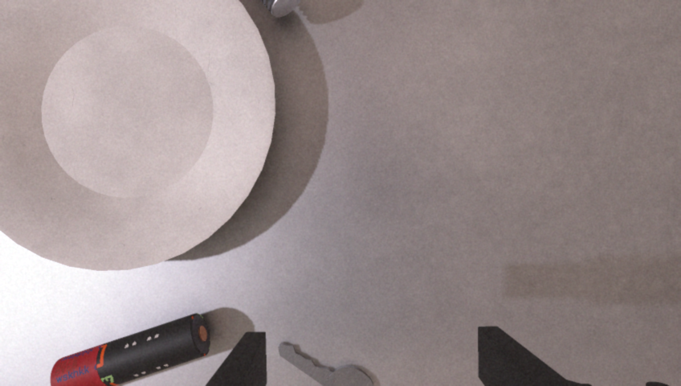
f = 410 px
**Need depth of the surface at (598, 359) from the camera. In meters, please.**
0.210

**Need depth of the plate seen at (128, 125) from the camera. In meters, please.**
0.208

**Need depth of the surface at (281, 244) from the camera. In meters, please.**
0.211

**Need depth of the battery seen at (135, 355) from the camera. In meters, please.**
0.190

**Need depth of the surface at (54, 222) from the camera. In meters, please.**
0.197

**Need depth of the key seen at (324, 372) from the camera. In meters, please.**
0.208

**does the surface at (371, 303) sit further than 0.11 meters away from the lens
Write 1 for yes and 0 for no.**
1

**What's the distance to the surface at (167, 89) from the camera position? In meters, please.**
0.208

